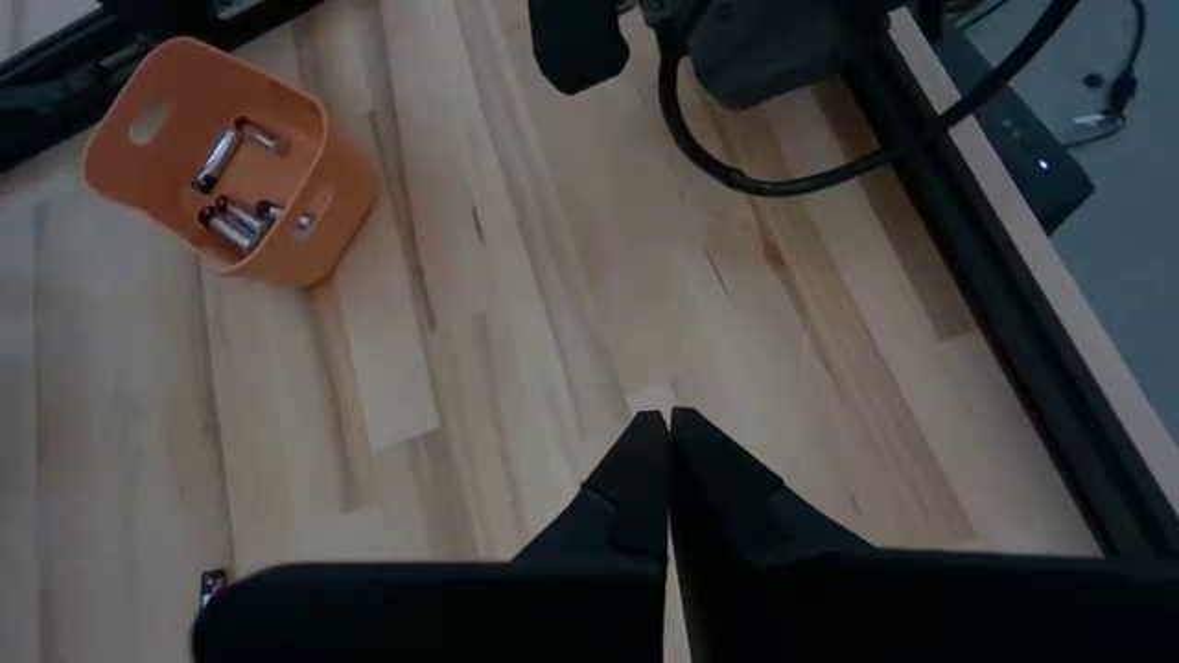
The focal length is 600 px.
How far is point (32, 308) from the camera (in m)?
0.41
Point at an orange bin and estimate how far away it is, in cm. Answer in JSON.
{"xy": [194, 89], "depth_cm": 36.0}
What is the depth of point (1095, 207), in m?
1.03
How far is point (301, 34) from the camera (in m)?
0.40
